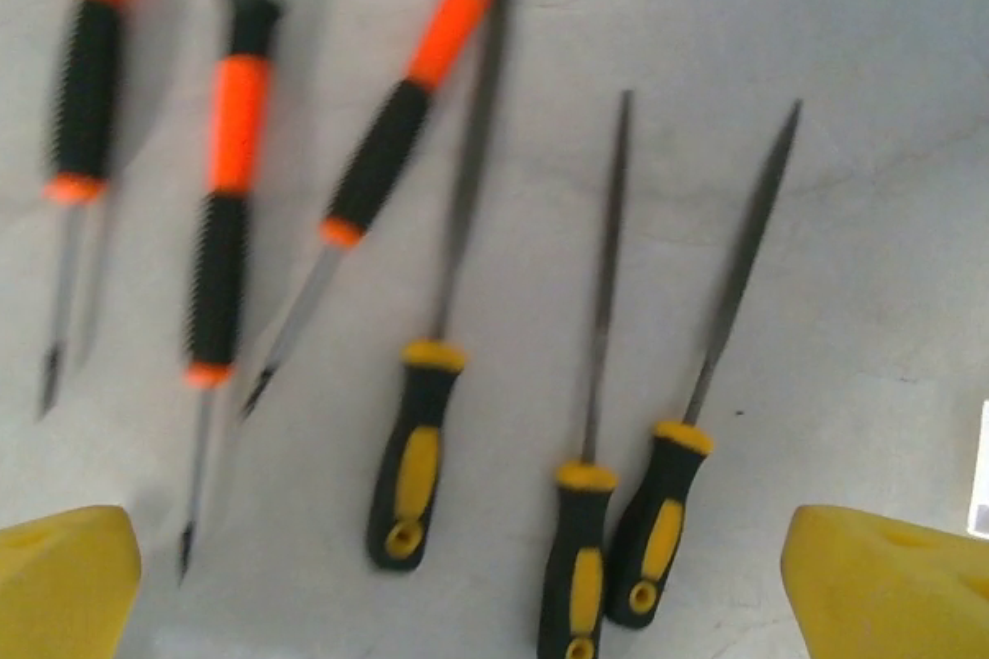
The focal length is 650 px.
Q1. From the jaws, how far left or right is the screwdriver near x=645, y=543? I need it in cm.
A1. right: 5.4 cm

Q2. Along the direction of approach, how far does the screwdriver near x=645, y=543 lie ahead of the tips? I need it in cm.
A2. approx. 6.6 cm

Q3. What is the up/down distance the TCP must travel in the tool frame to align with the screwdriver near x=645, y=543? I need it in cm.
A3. down: 7.1 cm

